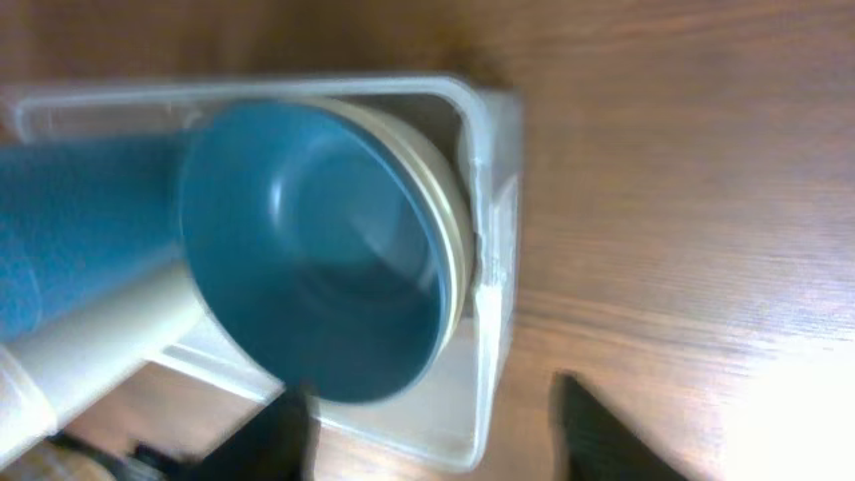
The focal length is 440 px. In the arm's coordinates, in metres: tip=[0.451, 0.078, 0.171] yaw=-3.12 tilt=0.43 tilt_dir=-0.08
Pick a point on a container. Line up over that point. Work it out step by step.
Container: pixel (429, 422)
Spot straight below the gripper: (556, 192)
Error right in the picture ~ -0.040 m
Error up in the picture ~ -0.114 m
Picture right, in the arm's axes = (cos(yaw), sin(yaw)) = (cos(-3.12), sin(-3.12)) = (-1.000, -0.022)
Picture up, in the arm's axes = (-sin(yaw), cos(yaw)) = (0.022, -1.000)
Move = error right * picture right + error up * picture up = -0.040 * (-1.000, -0.022) + (-0.114) * (0.022, -1.000) = (0.037, 0.115) m
Goal = tip + move = (0.451, 0.078) + (0.037, 0.115) = (0.488, 0.193) m
Length of the move = sqrt(0.037**2 + 0.115**2) = 0.121 m
Already lined up (within 0.02 m)? 0.121 >= 0.02, so no
